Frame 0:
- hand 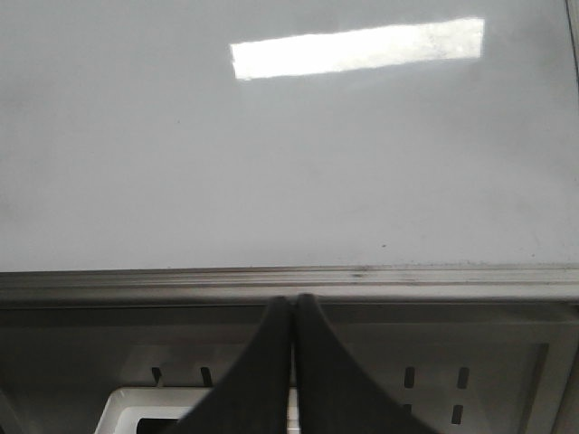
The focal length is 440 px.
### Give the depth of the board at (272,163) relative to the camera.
Roughly 26.8 centimetres

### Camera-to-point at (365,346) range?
Roughly 31.0 centimetres

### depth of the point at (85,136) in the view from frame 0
Roughly 28.3 centimetres

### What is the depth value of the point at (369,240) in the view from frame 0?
Roughly 25.5 centimetres

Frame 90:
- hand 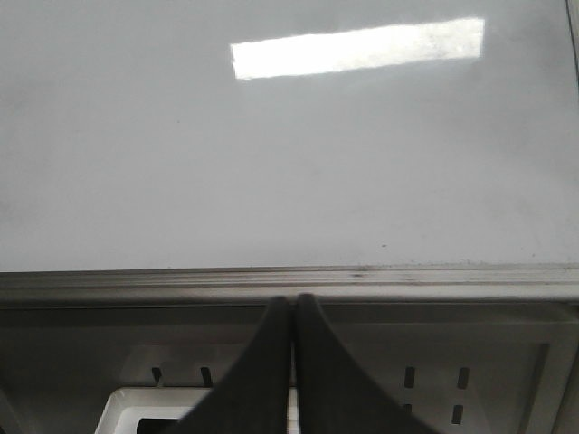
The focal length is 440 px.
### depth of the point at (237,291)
Roughly 25.3 centimetres

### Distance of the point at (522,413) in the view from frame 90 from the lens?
Roughly 35.1 centimetres

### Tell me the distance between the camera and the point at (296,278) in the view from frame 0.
Roughly 25.3 centimetres

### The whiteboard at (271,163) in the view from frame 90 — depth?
Roughly 26.8 centimetres

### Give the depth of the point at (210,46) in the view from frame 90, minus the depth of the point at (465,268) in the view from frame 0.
4.0 centimetres

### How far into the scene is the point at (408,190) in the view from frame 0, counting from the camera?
Roughly 25.7 centimetres

